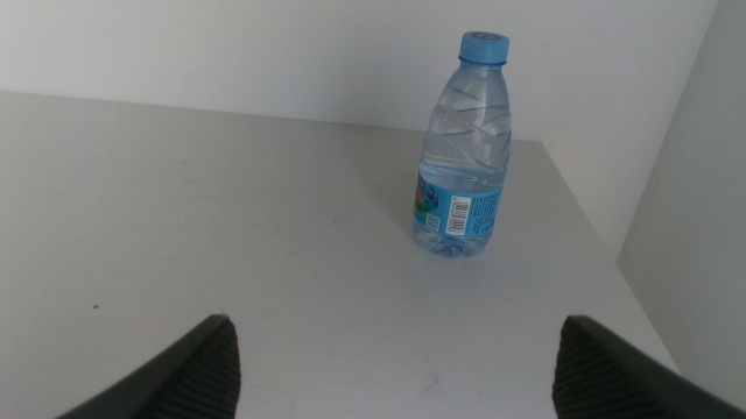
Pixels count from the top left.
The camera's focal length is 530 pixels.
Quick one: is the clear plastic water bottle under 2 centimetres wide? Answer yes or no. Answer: No.
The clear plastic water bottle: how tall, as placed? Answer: Its top is 16.5 centimetres up.
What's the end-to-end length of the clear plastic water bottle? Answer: It comes to about 16.5 centimetres.
